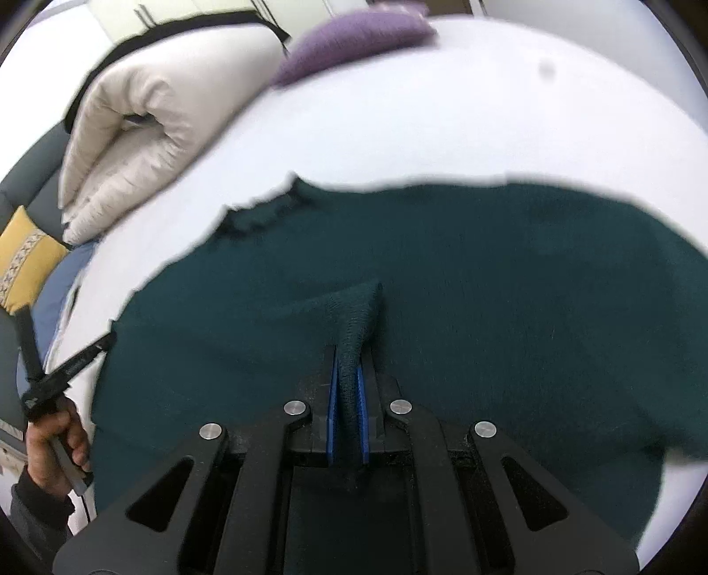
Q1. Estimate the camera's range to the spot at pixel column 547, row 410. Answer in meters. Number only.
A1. 0.098

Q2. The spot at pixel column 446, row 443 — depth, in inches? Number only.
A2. 2.7

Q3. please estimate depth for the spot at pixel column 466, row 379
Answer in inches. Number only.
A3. 4.8

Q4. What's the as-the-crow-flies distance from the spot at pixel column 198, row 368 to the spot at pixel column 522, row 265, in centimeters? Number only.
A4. 23.2

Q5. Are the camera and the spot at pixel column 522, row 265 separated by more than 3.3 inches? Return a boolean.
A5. true

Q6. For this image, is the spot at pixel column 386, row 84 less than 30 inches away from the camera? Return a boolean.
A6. true

